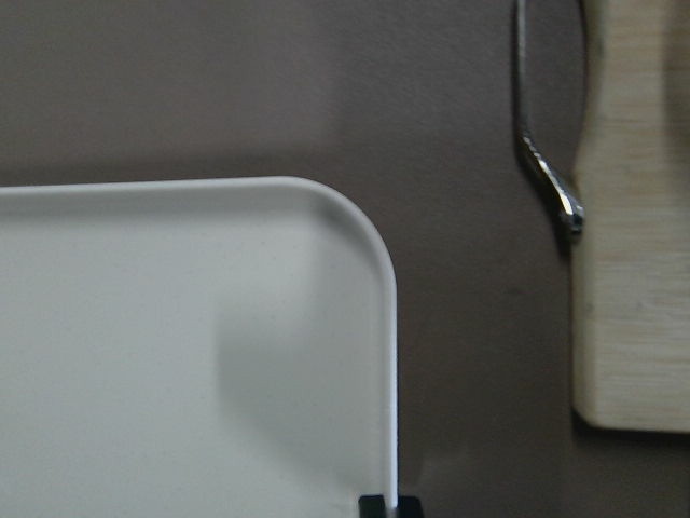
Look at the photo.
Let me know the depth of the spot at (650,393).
about 15.0 centimetres

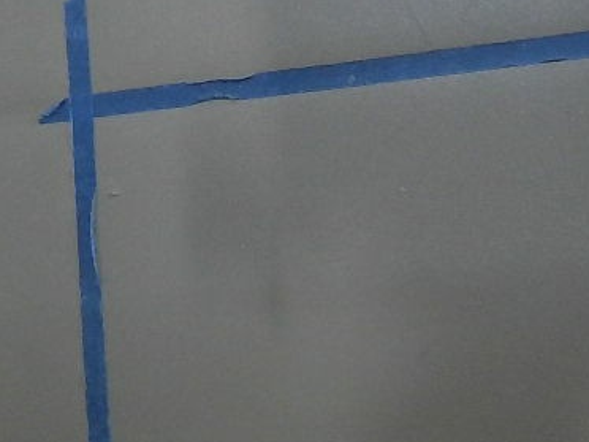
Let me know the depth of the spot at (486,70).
about 27.3 centimetres

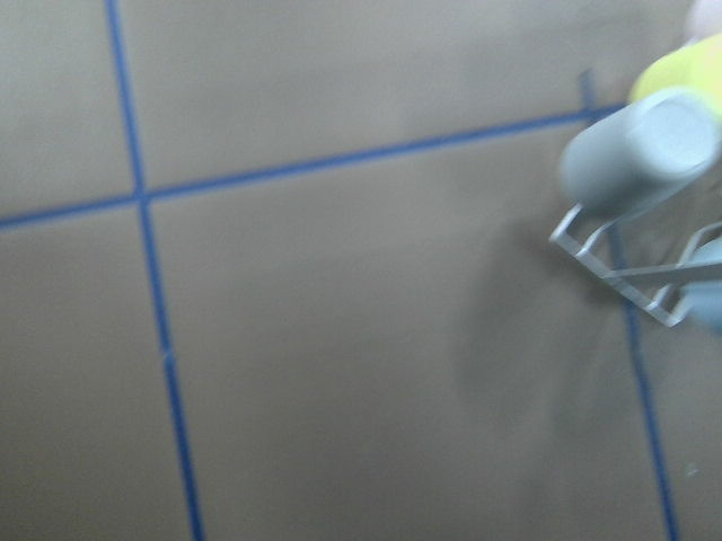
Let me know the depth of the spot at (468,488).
about 44.8 centimetres

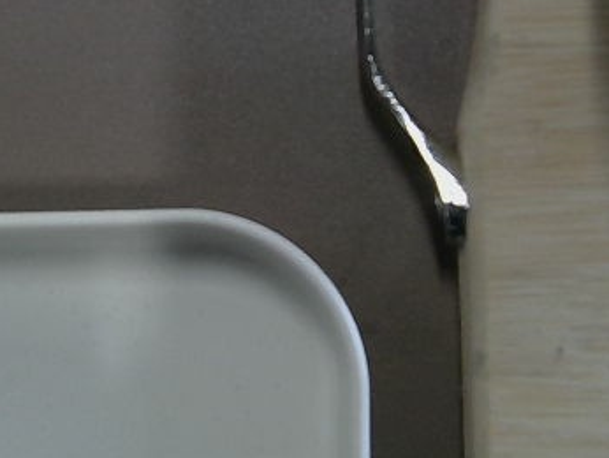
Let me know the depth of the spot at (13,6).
about 16.9 centimetres

